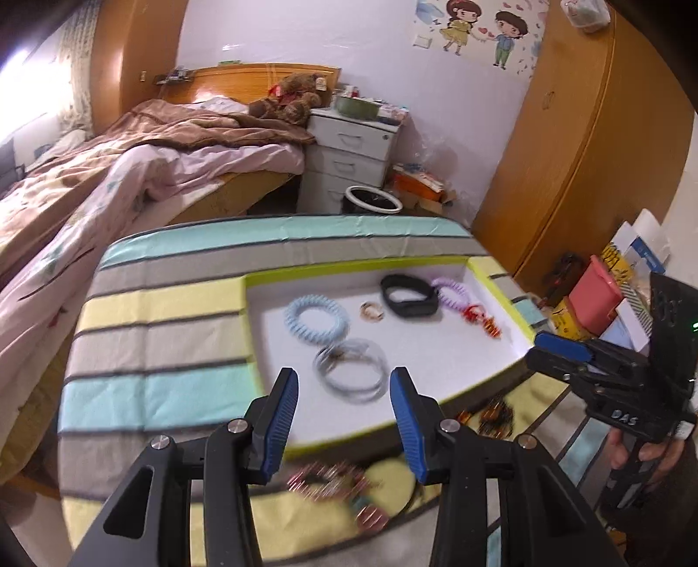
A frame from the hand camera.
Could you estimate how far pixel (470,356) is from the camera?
The camera is 0.25 metres from pixel (470,356).
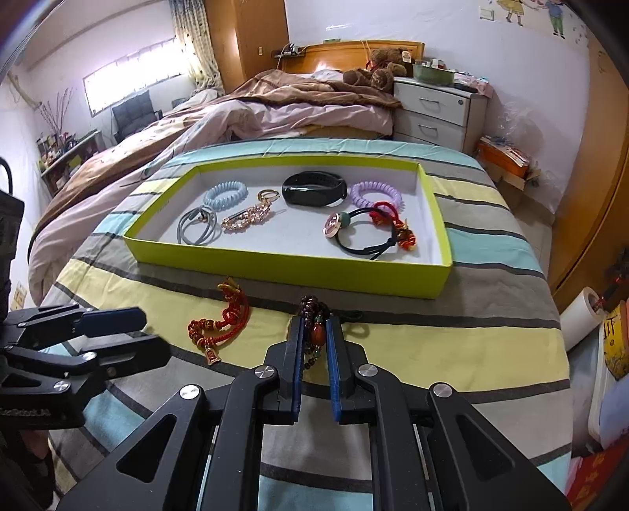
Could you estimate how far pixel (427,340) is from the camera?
The camera is 0.13 metres from pixel (427,340).
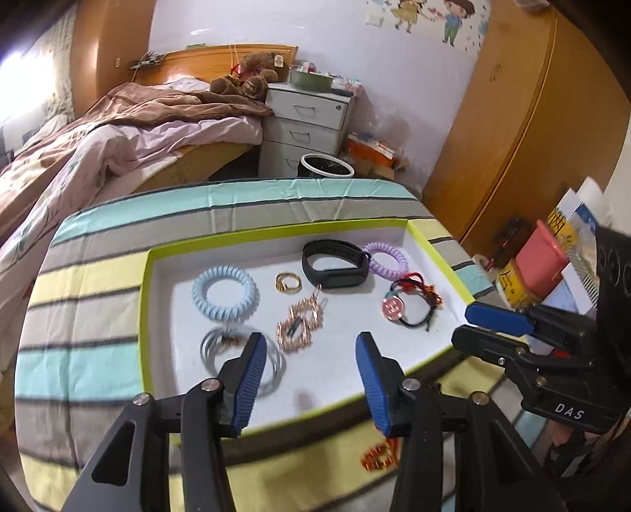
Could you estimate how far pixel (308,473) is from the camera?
The camera is 0.12 metres from pixel (308,473).
